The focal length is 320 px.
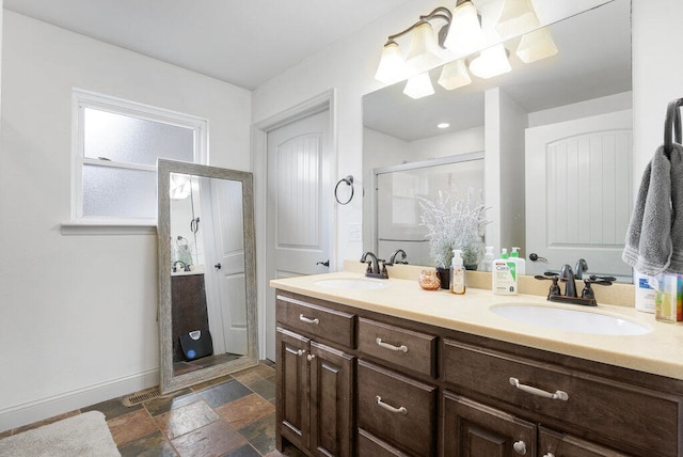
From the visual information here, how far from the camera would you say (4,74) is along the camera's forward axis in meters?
1.96

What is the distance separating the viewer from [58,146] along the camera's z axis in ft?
7.00

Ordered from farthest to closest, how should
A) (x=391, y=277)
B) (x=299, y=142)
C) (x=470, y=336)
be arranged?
(x=299, y=142) > (x=391, y=277) > (x=470, y=336)

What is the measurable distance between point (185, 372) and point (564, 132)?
9.43 feet

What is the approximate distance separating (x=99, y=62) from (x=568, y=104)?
2.91m

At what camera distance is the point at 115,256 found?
2.35m

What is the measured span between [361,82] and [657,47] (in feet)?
4.67

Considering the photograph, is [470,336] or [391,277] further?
[391,277]

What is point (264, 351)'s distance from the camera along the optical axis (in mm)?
2959

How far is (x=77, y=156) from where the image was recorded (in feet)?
7.31

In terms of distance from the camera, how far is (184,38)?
226 cm

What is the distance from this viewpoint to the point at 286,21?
207 centimetres

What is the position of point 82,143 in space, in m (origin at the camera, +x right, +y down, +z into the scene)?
(-1.82, -0.60, 2.27)

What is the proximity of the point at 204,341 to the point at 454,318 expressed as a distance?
7.48ft

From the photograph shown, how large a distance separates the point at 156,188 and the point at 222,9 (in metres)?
1.41

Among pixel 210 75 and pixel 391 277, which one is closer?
pixel 391 277

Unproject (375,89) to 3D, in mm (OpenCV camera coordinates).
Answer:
(212, -878, 2029)

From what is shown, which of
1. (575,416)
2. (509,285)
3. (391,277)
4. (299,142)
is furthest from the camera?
(299,142)

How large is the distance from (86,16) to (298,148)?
1.57m

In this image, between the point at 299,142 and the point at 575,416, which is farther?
the point at 299,142

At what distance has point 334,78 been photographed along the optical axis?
2299 millimetres

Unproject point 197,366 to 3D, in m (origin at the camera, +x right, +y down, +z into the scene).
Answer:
(-1.14, 1.10, 2.56)

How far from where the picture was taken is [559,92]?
1365 mm
